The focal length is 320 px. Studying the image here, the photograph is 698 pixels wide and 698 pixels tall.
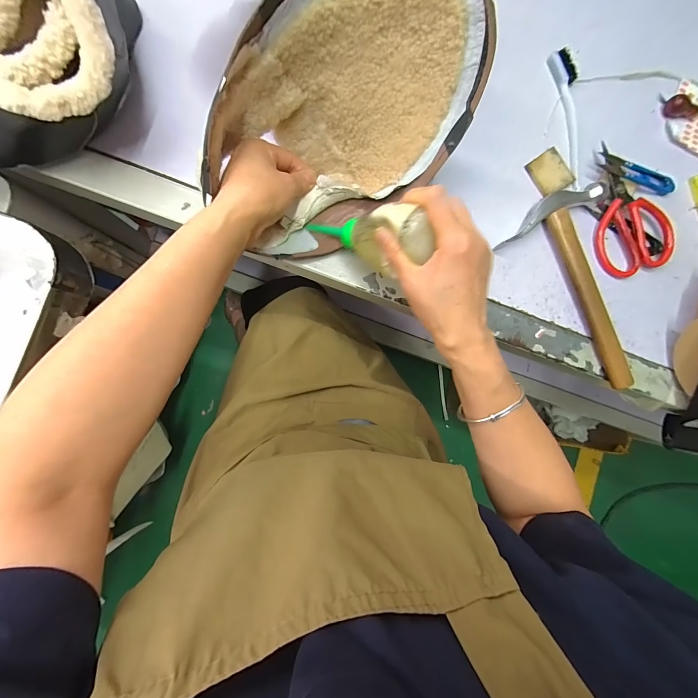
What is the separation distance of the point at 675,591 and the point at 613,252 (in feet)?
1.18

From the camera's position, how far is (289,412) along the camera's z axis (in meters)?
0.48

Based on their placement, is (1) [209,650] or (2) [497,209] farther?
(2) [497,209]

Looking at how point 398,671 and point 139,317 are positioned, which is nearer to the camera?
point 398,671

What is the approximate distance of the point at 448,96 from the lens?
0.891 ft

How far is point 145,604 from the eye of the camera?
171 mm

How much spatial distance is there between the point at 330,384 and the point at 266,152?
1.037 feet

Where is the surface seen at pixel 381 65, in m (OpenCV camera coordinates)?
(0.027, -0.236, 0.266)

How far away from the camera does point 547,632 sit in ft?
0.50

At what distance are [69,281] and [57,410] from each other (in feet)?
0.75

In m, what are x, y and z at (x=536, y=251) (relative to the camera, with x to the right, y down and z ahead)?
(0.226, -0.118, 0.383)

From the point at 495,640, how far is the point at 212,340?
1.07m

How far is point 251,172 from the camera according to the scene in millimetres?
253

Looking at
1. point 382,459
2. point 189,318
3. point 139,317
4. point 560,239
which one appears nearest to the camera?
point 139,317

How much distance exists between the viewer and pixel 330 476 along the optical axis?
23.7 centimetres

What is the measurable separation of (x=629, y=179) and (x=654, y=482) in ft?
4.54

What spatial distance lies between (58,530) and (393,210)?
0.953 ft

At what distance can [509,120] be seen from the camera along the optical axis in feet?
1.25

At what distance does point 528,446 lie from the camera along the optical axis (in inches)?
11.08

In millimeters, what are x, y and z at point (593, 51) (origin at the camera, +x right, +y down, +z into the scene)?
(316, -384, 411)

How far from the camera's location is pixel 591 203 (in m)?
0.37

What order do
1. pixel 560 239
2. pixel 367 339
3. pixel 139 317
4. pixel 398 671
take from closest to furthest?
pixel 398 671 < pixel 139 317 < pixel 560 239 < pixel 367 339

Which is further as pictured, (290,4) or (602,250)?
(602,250)
